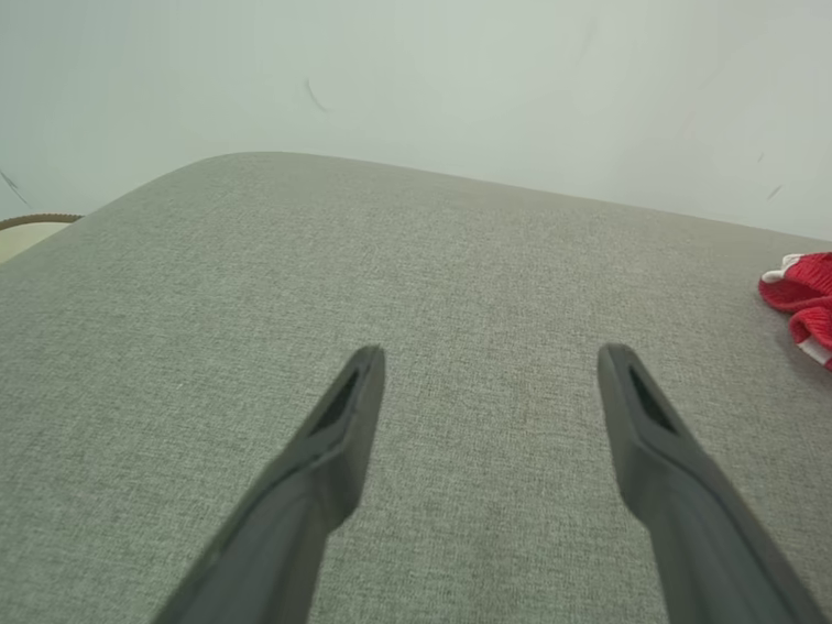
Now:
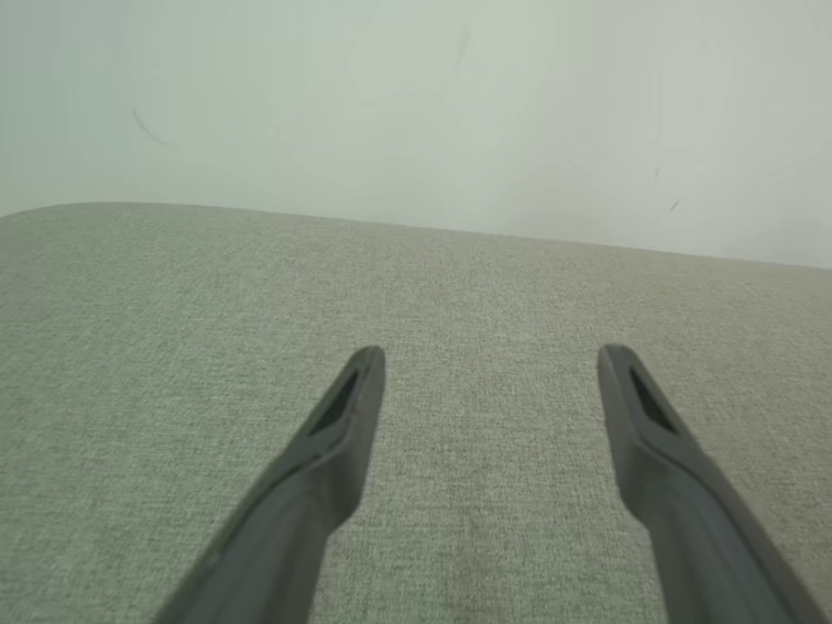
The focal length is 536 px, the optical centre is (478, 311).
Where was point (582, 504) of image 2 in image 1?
hidden
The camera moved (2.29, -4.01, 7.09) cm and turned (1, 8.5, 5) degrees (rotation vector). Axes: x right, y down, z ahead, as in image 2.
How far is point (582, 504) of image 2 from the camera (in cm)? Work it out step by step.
Same point in image 1: hidden, so can't triangulate
Estimated depth ≈ 19.6 cm
